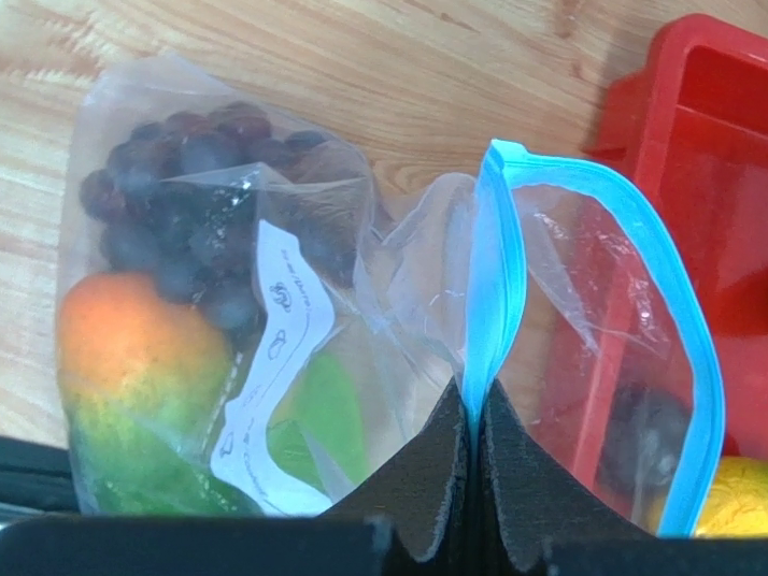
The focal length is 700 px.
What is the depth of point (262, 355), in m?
0.32
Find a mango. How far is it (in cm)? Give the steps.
Pixel: (147, 359)
Opposite edges: (66, 411), (230, 385)
Apparent size = sqrt((230 - 66)**2 + (411 - 385)**2) = 166 px
True size ~ 6.9 cm
Depth = focal length * true size / apparent size = 700 * 6.9 / 166 = 29.1 cm
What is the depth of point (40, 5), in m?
0.29
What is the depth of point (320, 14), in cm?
32.5
